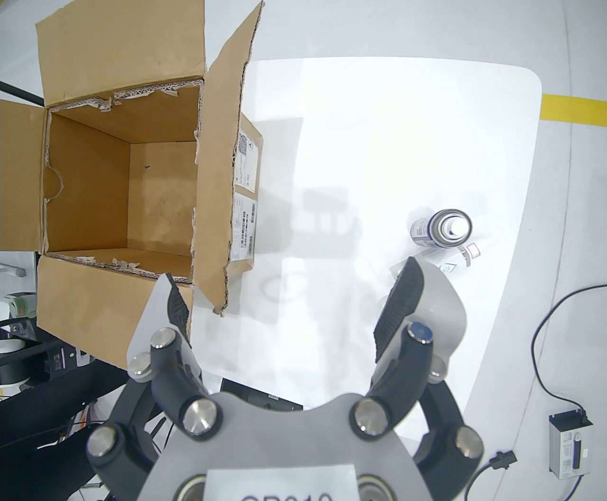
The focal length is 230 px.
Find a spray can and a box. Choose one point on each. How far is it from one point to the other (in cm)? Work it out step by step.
Spray can: pixel (446, 228), depth ~ 24.4 cm
Box: pixel (124, 58), depth ~ 26.5 cm
Offset across the image ~ 43.3 cm
Depth offset = 26.5 - 24.4 = 2.1 cm
Straight-line distance = sqrt(offset across the image**2 + depth offset**2) = sqrt(43.3**2 + 2.1**2) = 43.4 cm
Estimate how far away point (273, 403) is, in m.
0.422
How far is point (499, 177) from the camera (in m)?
0.309
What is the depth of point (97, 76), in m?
0.285
